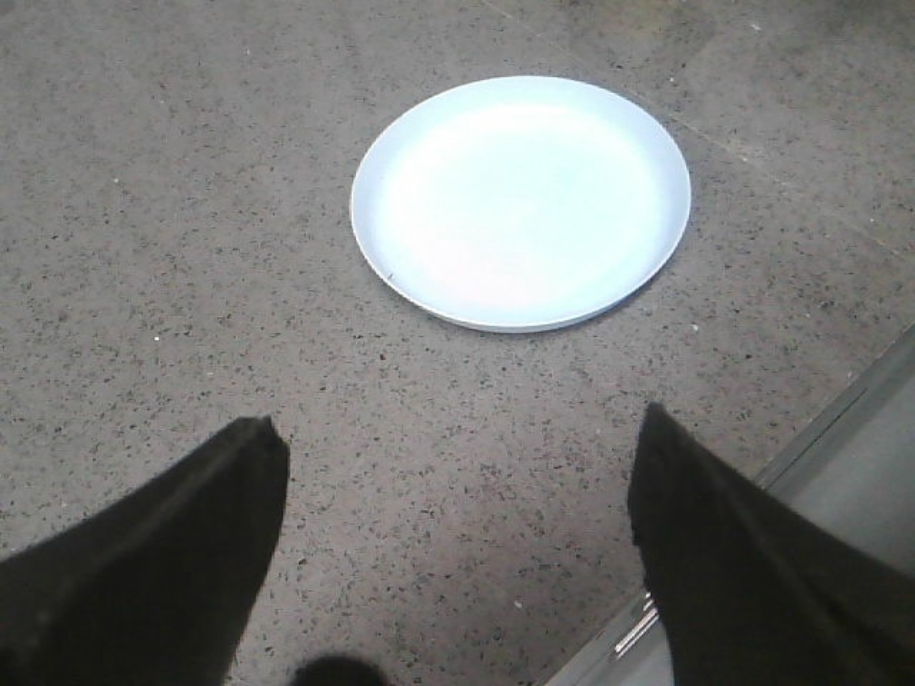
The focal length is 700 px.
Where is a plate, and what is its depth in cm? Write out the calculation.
Pixel: (522, 200)
Edge pixels: (350, 204), (689, 204)
Apparent span = 689 - 350 = 339 px
True span ≈ 18.2 cm
Distance from the camera = focal length · true span / apparent span = 700 · 18.2 / 339 = 37.6 cm
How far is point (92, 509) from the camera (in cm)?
32.1
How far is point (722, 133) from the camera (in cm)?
41.9
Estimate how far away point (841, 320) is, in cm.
34.1
